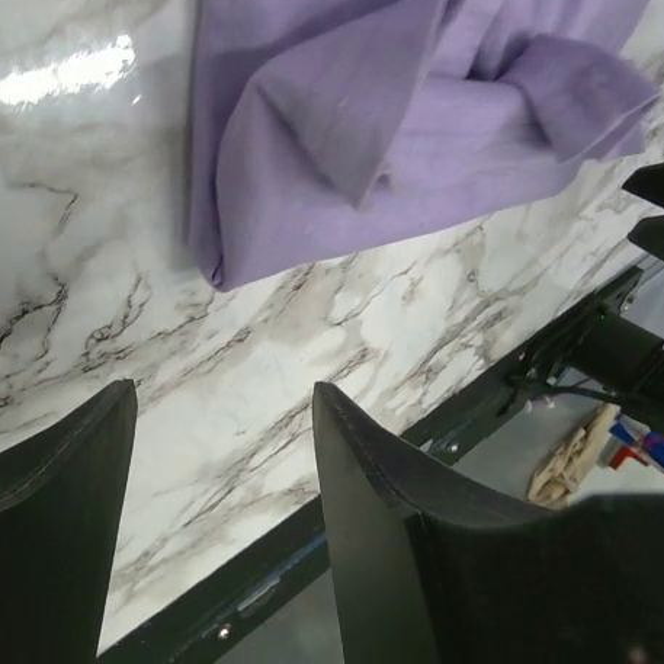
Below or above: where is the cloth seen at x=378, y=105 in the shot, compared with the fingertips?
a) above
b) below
a
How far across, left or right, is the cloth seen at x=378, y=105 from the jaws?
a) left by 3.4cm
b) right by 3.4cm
b
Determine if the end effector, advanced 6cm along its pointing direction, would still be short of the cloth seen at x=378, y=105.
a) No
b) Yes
a
